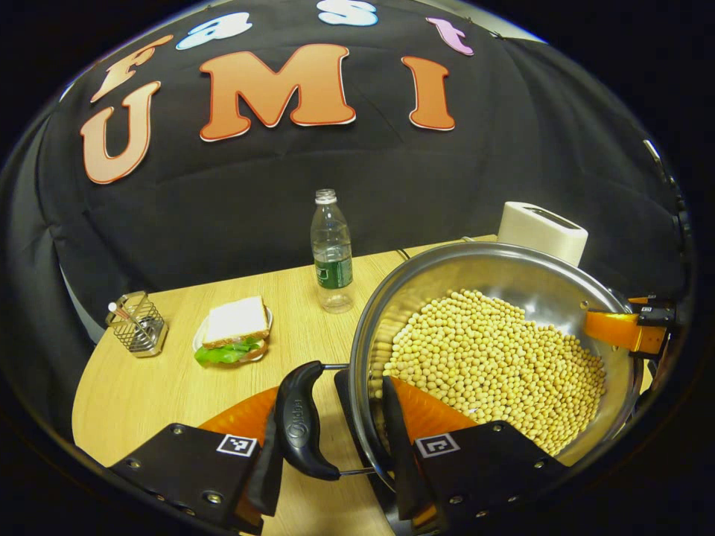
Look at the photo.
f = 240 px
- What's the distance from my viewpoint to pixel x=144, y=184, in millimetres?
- That's 356 mm.
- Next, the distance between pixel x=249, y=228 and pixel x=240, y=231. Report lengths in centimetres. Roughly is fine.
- Close to 2 cm.
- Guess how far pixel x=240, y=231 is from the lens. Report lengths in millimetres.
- 501 mm, roughly.
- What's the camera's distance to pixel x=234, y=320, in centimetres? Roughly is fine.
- Approximately 30 cm.
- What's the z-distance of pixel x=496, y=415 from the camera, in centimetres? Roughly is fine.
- Approximately 12 cm.
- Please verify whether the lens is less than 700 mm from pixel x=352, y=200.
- Yes
